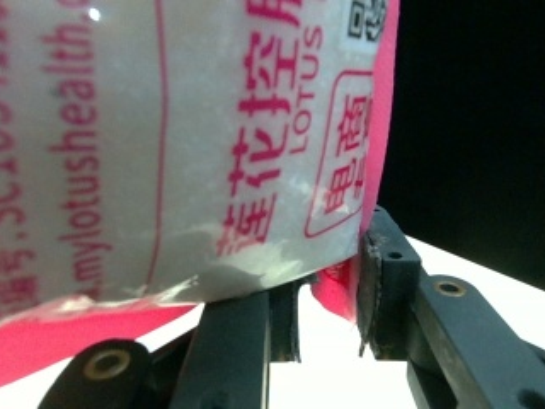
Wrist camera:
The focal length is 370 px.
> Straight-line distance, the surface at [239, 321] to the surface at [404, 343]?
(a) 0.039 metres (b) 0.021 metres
a
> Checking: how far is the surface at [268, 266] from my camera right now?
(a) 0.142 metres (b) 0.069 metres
b
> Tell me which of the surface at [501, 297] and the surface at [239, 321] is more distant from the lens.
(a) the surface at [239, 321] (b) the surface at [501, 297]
b
